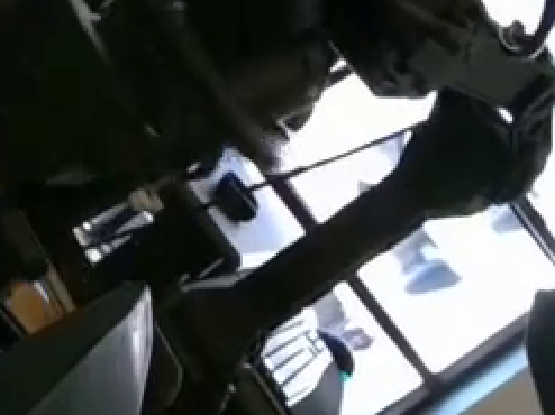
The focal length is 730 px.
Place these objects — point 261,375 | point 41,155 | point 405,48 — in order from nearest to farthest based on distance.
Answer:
1. point 41,155
2. point 405,48
3. point 261,375

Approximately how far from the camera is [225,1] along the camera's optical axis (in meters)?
0.23

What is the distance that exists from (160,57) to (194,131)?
27 millimetres

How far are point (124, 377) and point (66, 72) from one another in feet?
0.47

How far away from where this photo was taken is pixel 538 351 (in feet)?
0.34

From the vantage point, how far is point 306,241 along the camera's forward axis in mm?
538

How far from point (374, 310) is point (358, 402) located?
228.5 centimetres

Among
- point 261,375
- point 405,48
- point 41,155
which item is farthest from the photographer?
point 261,375

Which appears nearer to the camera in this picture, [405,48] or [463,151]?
[405,48]

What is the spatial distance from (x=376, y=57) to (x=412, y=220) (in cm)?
25.4

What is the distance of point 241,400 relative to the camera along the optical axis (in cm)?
81.8

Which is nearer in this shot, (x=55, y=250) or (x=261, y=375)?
(x=55, y=250)

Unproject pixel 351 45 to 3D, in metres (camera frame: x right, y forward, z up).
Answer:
(0.029, 0.288, 0.064)

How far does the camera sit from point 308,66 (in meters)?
0.27

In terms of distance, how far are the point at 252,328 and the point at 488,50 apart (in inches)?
10.45

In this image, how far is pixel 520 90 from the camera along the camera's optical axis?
0.44m

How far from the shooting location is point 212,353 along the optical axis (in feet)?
1.72

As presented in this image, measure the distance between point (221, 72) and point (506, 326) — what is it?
349.7 cm

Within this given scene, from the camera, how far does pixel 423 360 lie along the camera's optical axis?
353.1cm

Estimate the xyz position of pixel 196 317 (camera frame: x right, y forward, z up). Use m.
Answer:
(-0.059, 0.531, -0.080)

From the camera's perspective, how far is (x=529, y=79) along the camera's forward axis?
0.43m

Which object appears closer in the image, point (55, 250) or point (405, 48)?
point (55, 250)

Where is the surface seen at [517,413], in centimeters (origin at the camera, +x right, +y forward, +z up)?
(108.6, 331.5, -93.4)
